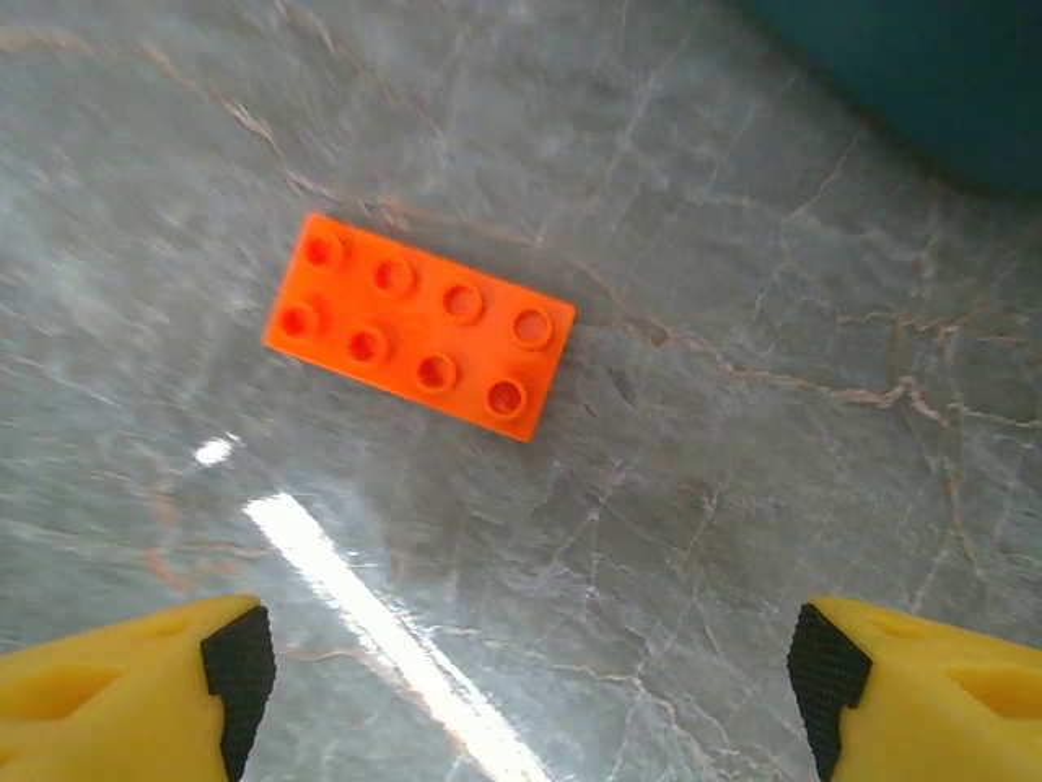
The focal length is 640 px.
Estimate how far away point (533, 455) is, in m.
0.147
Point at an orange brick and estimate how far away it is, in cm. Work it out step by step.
Position in the image: (378, 310)
Opposite edges: (286, 278), (553, 375)
Apparent span = sqrt((553 - 286)^2 + (375 - 278)^2) = 284 px
Actual span ≈ 6.3 cm
Depth = focal length * actual span / apparent span = 640 * 6.3 / 284 = 14.2 cm
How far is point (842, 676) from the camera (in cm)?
7.9
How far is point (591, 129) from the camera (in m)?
0.147
